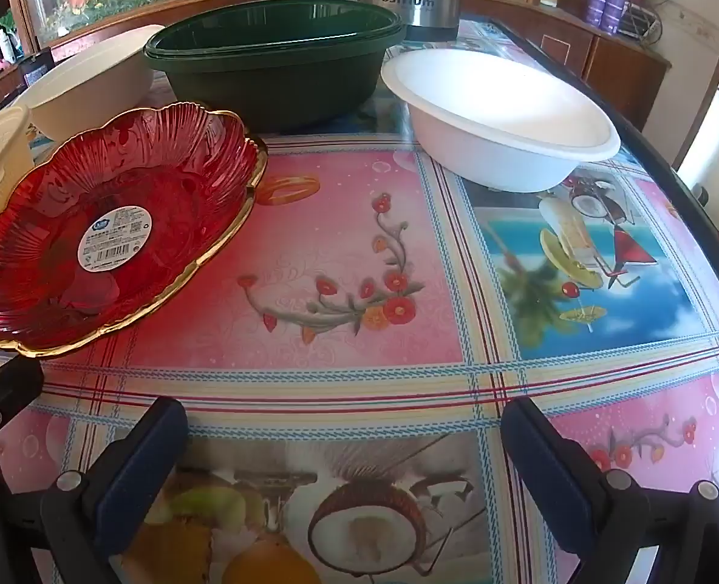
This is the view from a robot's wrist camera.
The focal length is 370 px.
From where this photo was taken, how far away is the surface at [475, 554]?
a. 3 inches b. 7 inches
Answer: a
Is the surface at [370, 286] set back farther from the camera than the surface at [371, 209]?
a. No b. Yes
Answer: a
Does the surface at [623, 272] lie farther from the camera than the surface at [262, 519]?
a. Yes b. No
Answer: a
